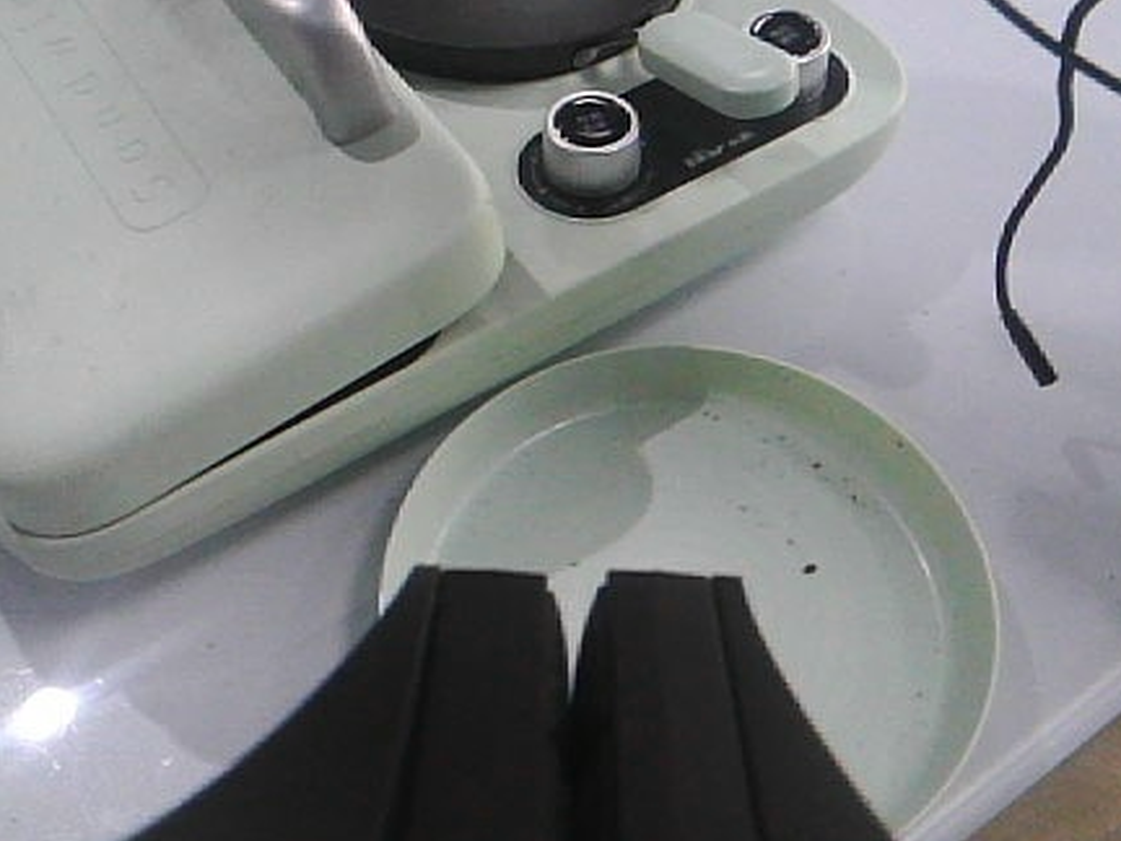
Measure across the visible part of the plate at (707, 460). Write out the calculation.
Actual span ≈ 17.9 cm
Opposite edges: (461, 425), (992, 666)
Span in pixels = √((992 - 461)² + (666 - 425)²) = 583 px
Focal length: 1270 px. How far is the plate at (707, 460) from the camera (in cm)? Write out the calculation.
Distance from the camera = focal length × actual span / span in pixels = 1270 × 17.9 / 583 = 39.0 cm
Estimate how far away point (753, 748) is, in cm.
9.0
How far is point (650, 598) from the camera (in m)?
0.109
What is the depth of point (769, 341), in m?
0.468
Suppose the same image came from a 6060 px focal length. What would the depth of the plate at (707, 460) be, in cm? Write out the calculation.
Distance from the camera = focal length × actual span / span in pixels = 6060 × 17.9 / 583 = 186.1 cm
